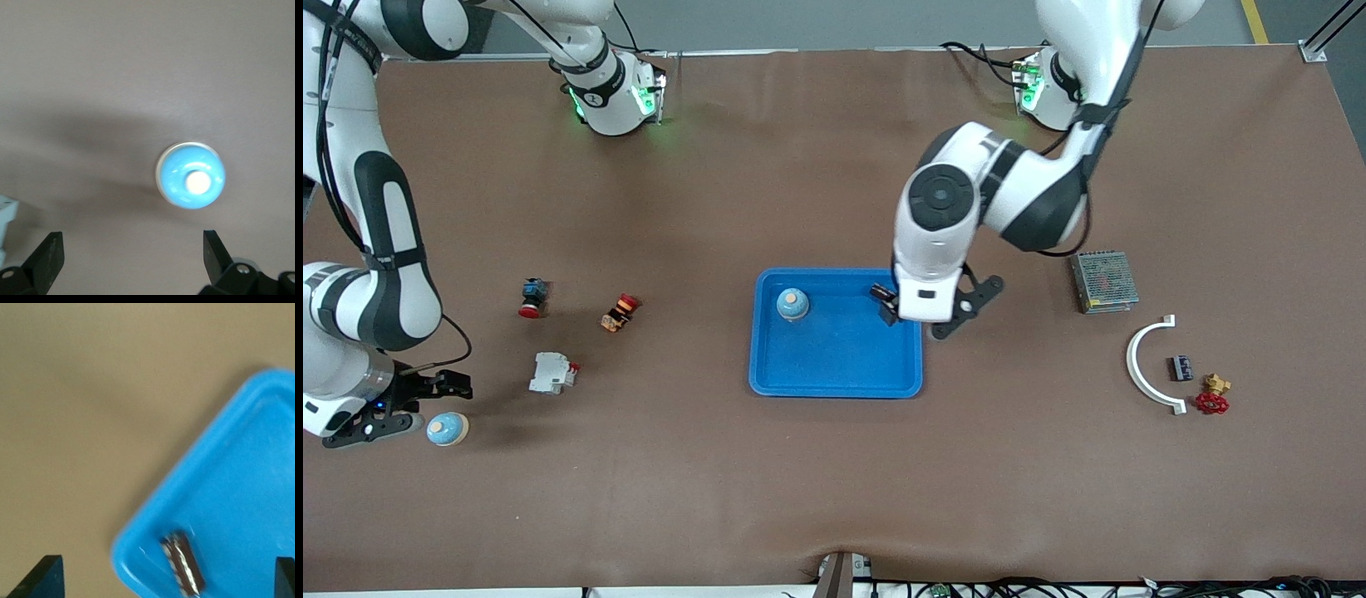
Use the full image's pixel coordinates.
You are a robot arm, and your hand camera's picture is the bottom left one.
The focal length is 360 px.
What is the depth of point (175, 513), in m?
0.372
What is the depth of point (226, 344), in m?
0.346
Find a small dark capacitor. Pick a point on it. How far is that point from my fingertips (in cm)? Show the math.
Where the fingertips would meet: at (169, 575), depth ≈ 16.4 cm
Small dark capacitor: at (184, 564), depth ≈ 35.7 cm
Forward = object depth − fingertip depth = 35.7 − 16.4 = 19.3 cm
Right of the fingertips ≈ 0.3 cm
Down from the fingertips ≈ 6.2 cm
Straight-line distance = √(forward² + right² + down²) = √(19.3² + 0.3² + 6.2²) = 20.3 cm
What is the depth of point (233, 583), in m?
0.378
